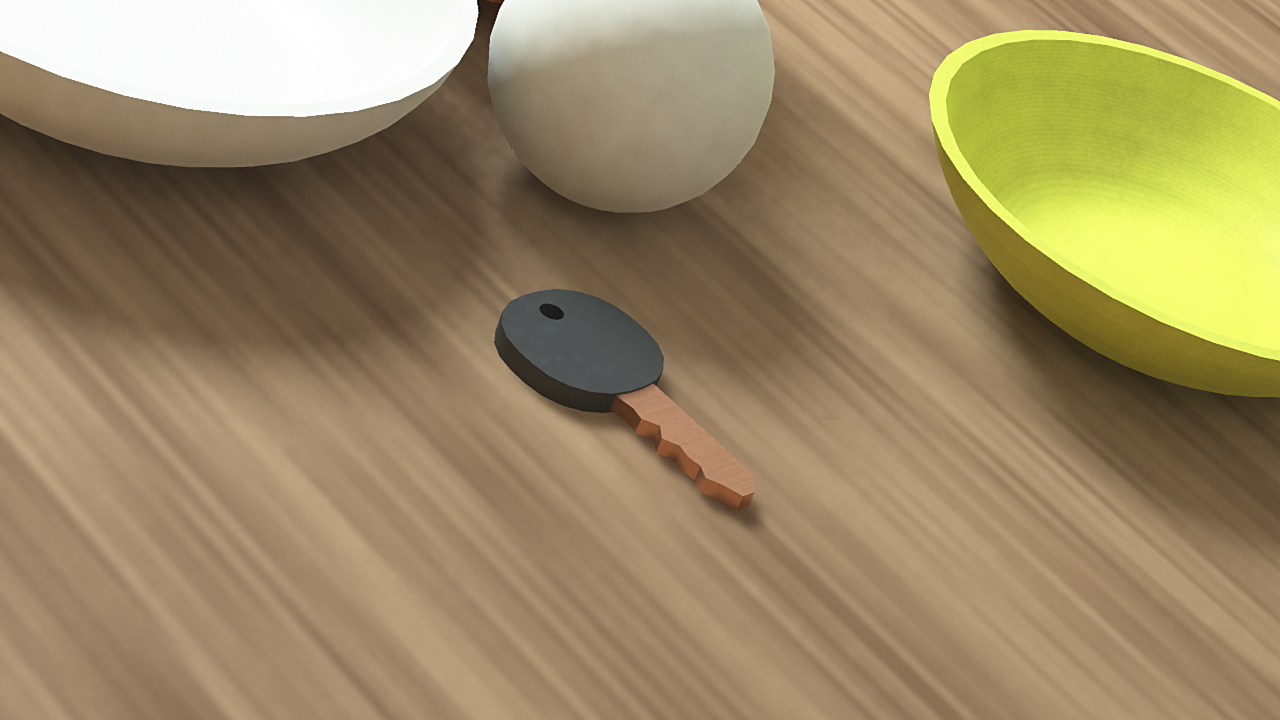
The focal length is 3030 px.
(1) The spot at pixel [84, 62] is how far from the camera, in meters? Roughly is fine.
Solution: 0.47
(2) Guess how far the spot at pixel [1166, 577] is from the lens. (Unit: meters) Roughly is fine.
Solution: 0.46
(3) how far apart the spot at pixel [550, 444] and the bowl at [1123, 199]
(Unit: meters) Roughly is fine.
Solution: 0.15
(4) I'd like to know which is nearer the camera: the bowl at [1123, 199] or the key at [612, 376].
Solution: key
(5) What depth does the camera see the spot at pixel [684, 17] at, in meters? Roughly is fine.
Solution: 0.47
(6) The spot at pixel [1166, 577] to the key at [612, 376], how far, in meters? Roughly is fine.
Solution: 0.09
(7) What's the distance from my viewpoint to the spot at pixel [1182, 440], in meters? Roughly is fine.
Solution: 0.50
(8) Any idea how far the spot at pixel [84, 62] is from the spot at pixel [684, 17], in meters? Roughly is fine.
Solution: 0.09
